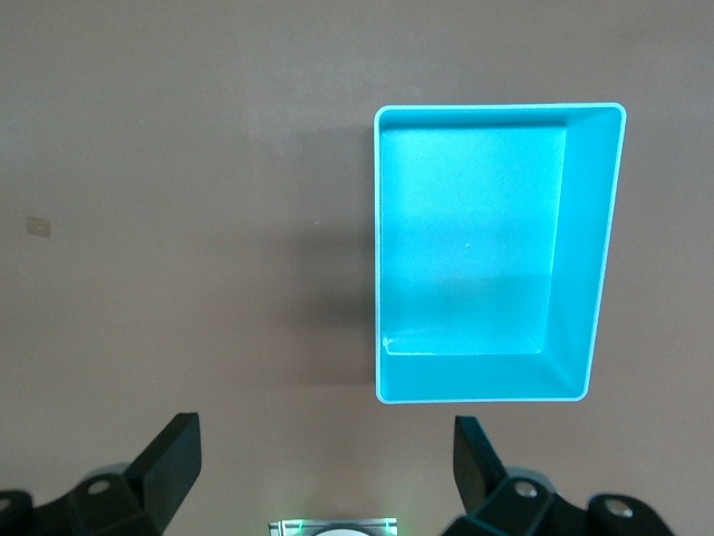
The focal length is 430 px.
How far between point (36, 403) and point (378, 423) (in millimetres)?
485

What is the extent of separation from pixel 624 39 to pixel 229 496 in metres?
0.79

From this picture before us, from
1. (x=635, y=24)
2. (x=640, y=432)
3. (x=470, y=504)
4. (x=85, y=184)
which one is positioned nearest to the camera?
(x=470, y=504)

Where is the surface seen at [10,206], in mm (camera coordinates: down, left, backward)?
(-80, 436, -534)

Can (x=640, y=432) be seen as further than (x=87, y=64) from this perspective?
Yes

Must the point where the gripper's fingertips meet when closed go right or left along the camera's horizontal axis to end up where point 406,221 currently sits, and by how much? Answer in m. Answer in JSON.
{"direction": "right", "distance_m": 0.069}

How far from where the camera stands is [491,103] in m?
0.50

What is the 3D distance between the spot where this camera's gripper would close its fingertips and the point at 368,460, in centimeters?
51.0

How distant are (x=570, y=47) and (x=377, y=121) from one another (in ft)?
0.84

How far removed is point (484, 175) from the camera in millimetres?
522

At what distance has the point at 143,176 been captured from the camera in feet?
1.72

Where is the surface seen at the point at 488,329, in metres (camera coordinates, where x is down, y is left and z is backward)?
(0.080, -0.170, -0.573)

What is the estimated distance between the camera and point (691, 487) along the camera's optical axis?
0.64 meters

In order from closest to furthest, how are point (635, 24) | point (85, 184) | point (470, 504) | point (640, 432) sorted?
point (470, 504) < point (635, 24) < point (85, 184) < point (640, 432)

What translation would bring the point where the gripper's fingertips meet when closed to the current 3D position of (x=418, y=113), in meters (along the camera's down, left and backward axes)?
(-0.218, -0.071, -0.271)

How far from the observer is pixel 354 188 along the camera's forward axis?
52.7 centimetres

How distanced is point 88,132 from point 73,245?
144 mm

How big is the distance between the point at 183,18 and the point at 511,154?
0.41m

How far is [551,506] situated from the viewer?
0.329 feet

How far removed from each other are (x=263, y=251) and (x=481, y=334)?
305 millimetres

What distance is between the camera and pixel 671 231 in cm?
53.7

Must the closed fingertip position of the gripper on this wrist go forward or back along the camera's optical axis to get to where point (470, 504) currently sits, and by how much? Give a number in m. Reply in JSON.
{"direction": "back", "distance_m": 0.036}

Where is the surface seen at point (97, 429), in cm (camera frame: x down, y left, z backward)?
(22.9, 37.7, -61.5)

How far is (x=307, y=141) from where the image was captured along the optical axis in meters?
0.51

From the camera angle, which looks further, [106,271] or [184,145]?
[106,271]

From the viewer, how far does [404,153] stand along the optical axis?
1.694 feet

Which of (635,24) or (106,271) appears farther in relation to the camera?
(106,271)
